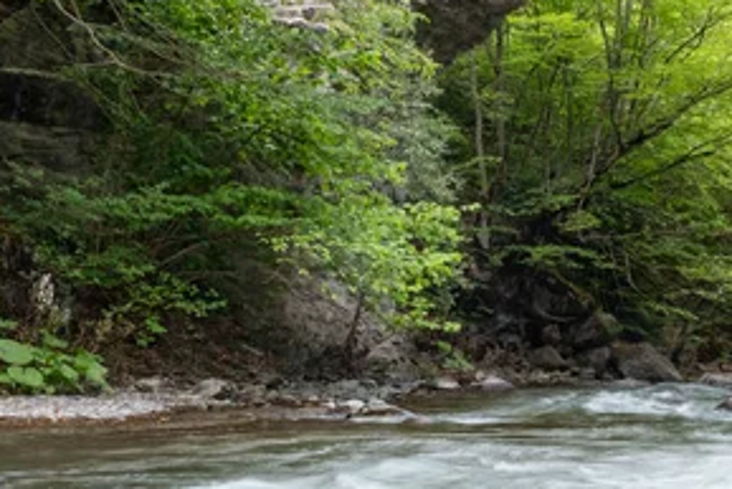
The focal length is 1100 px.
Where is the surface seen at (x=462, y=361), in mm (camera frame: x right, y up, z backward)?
(928, -1108, -10706)

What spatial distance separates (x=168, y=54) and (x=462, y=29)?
4.61 m

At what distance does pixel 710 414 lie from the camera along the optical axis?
8.42 metres

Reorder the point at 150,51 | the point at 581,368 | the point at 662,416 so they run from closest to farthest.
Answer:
the point at 150,51 → the point at 662,416 → the point at 581,368

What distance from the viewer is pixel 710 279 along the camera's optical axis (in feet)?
42.4

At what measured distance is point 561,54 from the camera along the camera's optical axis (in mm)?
11526

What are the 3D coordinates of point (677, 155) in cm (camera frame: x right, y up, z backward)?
(351, 100, -1227)

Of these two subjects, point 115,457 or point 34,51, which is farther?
point 34,51

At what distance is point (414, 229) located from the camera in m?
7.31

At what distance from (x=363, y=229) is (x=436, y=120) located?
3.16 meters

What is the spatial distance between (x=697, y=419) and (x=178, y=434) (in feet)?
13.6

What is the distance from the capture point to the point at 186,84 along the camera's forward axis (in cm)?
699

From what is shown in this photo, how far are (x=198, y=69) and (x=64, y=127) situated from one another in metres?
2.25

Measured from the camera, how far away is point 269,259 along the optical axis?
7787mm

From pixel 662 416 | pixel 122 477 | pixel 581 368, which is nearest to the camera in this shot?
pixel 122 477

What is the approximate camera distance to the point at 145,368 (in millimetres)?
7306

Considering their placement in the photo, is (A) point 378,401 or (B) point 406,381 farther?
(B) point 406,381

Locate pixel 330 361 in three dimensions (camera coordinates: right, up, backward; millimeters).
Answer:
(-272, -904, -8807)

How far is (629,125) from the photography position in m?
11.9

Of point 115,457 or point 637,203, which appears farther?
point 637,203

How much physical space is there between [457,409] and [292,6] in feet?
10.1

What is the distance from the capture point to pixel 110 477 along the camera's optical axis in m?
4.22

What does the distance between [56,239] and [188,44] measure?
164cm
